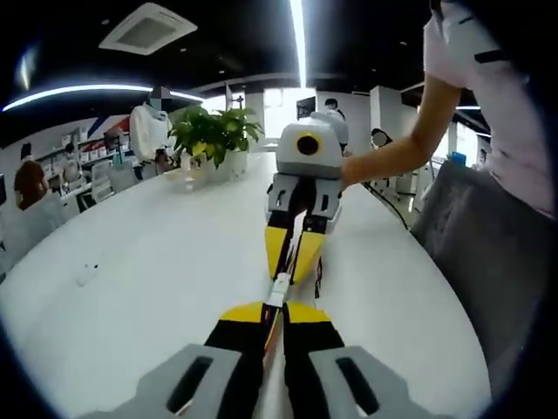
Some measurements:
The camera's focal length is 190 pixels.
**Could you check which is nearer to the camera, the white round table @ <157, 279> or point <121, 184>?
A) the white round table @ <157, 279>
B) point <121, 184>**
A

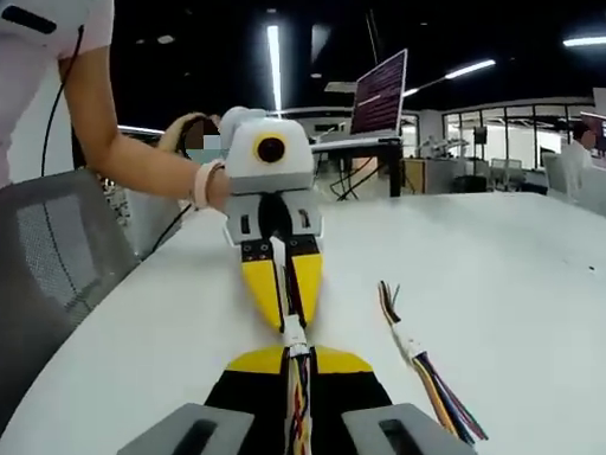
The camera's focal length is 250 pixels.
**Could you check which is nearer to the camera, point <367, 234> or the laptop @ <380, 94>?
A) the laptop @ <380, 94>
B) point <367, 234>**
B

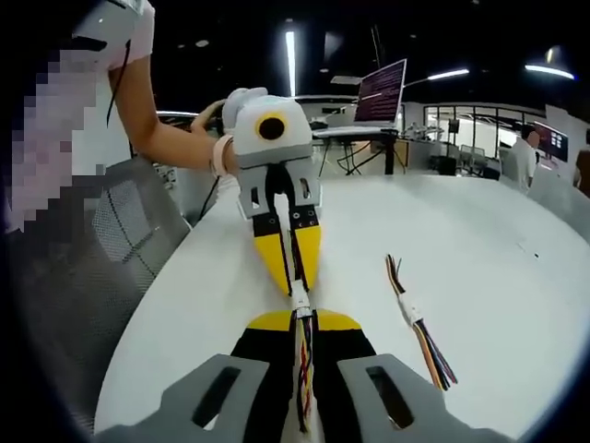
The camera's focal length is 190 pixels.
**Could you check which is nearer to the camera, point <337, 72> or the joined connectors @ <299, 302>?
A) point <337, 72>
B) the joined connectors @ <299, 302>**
B

